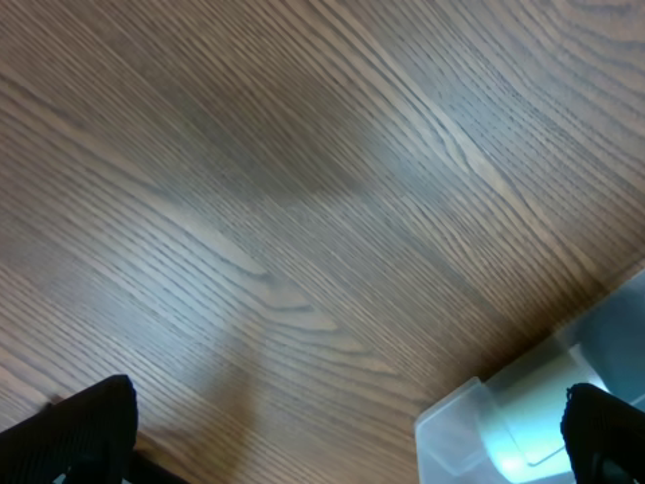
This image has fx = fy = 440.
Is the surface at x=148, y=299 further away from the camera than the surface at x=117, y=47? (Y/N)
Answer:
Y.
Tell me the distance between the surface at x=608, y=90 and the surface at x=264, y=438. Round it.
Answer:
The distance is about 37cm.
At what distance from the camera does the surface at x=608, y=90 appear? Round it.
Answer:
The depth is 27cm.
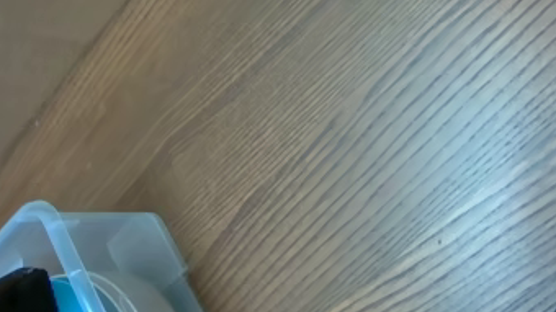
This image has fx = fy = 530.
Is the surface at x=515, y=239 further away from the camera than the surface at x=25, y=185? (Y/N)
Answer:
N.
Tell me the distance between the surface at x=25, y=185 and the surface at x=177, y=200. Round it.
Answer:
The distance is about 23cm.
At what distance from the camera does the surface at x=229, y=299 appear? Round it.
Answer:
The depth is 50cm.
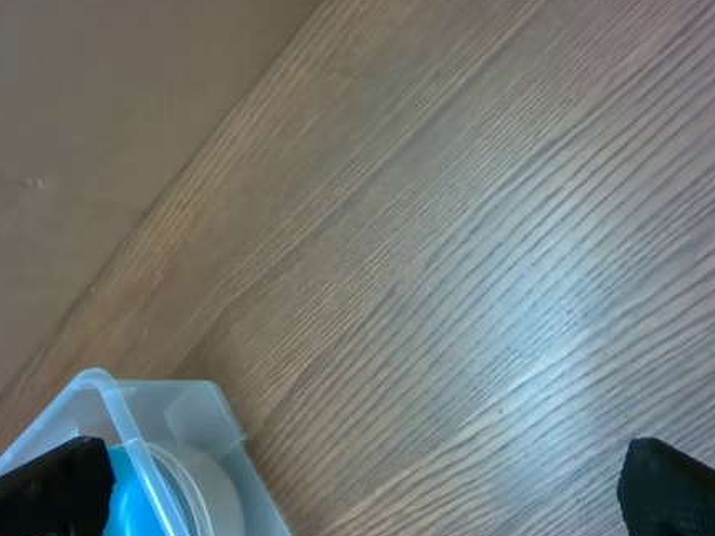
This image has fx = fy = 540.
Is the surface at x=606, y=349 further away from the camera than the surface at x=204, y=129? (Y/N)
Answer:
N.
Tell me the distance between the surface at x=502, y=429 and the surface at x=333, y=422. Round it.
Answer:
The distance is about 15cm.
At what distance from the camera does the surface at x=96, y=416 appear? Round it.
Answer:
The depth is 46cm.
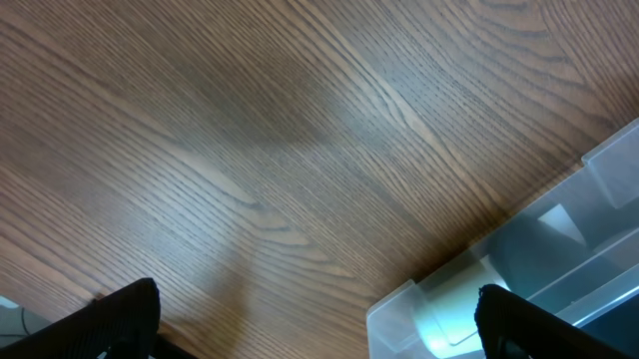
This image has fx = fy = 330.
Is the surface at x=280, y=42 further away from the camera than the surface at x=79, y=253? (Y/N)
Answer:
N.
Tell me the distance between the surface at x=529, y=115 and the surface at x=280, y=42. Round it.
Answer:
The distance is about 23cm.
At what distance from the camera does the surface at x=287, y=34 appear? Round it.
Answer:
The depth is 26cm.
